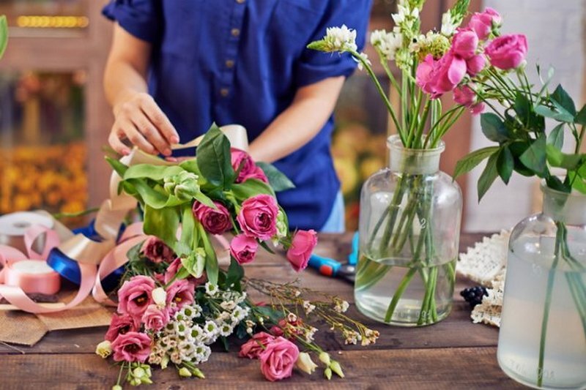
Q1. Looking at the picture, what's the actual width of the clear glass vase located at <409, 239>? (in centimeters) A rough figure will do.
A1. 14 centimeters.

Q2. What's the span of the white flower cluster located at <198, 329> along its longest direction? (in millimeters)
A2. 156 millimeters.

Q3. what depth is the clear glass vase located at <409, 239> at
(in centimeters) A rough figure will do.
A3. 186 centimeters.

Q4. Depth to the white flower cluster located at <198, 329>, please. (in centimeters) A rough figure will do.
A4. 177 centimeters.

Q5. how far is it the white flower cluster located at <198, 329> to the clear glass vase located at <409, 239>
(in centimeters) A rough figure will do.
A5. 33 centimeters.

